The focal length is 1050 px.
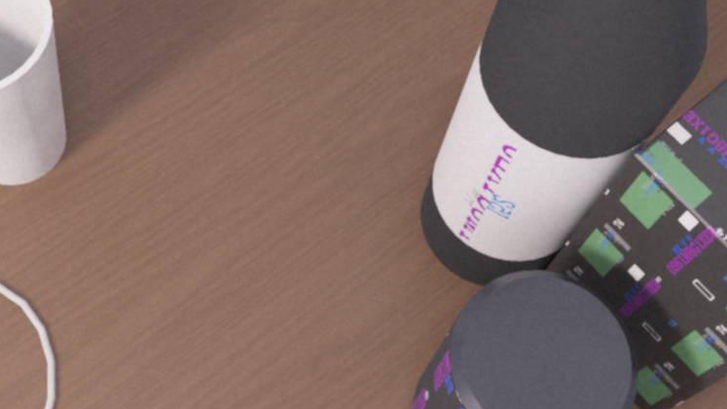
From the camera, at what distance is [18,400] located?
48.5cm

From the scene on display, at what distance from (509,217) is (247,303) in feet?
0.463

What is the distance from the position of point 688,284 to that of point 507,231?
8.5 cm

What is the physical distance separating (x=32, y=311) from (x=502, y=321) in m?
0.231

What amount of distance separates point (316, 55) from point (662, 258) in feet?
0.776

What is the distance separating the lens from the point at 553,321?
0.410m

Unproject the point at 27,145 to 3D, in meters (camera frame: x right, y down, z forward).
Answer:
(-0.157, -0.027, 0.489)

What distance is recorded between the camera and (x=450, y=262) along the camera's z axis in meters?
0.525

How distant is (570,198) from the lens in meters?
0.429

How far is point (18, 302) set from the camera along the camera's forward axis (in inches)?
19.70

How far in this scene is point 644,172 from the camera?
1.280 feet

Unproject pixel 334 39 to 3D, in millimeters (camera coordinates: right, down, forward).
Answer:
(-16, -91, 579)

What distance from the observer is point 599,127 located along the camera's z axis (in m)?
0.371

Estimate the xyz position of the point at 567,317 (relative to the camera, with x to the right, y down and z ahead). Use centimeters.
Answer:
(8.0, 4.4, 41.1)

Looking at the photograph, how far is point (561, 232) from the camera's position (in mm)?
468

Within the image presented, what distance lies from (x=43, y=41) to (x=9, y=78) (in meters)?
0.022

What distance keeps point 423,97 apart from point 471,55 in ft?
0.130

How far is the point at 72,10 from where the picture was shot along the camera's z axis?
57.0 centimetres
